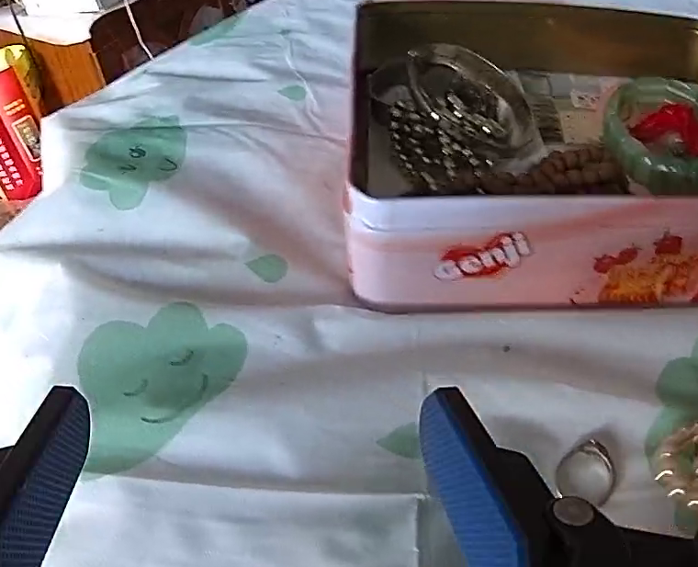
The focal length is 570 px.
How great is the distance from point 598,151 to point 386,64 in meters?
0.105

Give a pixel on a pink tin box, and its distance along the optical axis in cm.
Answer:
(596, 248), 16.1 cm

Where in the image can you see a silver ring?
[587,469]

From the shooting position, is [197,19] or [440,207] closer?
[440,207]

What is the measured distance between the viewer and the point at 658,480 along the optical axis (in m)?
0.139

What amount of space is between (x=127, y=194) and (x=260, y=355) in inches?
3.60

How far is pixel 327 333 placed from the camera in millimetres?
176

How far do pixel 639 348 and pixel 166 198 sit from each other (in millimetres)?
180

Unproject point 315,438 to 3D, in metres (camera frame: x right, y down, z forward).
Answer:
(-0.008, 0.042, 0.149)

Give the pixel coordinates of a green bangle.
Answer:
(665, 147)

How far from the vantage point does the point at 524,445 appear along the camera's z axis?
0.150 m

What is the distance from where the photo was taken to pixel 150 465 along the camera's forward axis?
140 mm

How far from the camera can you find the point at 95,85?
1002 millimetres

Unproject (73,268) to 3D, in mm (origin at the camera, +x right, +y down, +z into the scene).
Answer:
(-97, -4, 183)

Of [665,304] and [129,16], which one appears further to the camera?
[129,16]

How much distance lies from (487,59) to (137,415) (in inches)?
9.31

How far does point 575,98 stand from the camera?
26.2 cm

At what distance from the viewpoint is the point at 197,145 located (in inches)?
9.21

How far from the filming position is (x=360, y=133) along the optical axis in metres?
0.197

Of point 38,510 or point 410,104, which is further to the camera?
point 410,104
